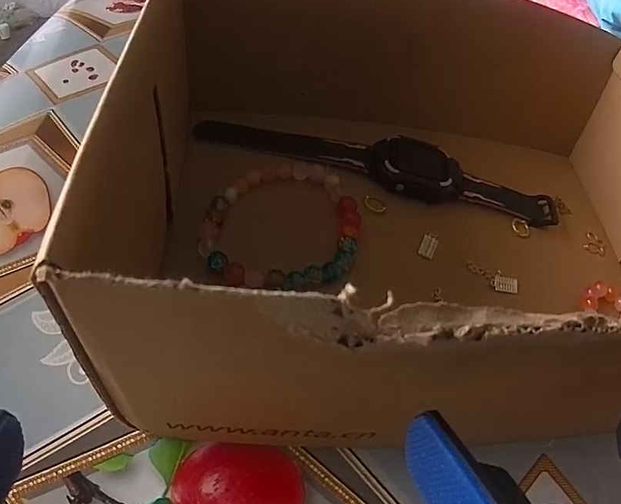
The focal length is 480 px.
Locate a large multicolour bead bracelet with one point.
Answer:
[279, 232]

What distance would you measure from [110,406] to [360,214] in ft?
0.54

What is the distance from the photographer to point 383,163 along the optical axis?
27.3cm

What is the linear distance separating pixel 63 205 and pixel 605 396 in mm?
188

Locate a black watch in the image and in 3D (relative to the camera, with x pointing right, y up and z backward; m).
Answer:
(411, 166), at (0.060, 0.050, -0.273)

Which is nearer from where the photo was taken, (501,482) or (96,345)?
(501,482)

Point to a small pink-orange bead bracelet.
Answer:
(610, 297)

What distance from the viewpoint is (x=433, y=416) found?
0.11 m

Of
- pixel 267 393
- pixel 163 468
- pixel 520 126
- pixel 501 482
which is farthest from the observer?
pixel 520 126

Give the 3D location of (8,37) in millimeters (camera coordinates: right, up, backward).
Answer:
(-978, 768, -1266)

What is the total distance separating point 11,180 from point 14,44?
56.10 inches

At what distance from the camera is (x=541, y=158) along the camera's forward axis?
33.3 centimetres

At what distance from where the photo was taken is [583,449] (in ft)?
0.65

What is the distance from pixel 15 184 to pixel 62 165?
1.23 inches

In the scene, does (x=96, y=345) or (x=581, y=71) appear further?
(x=581, y=71)

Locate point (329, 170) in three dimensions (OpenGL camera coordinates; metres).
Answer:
(0.012, 0.048, -0.281)

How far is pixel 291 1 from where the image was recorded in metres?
0.25

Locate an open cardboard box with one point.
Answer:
(364, 386)

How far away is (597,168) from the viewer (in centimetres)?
30.8

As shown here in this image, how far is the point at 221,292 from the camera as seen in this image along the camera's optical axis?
0.09 m

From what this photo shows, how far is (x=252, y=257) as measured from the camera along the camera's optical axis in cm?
23.3
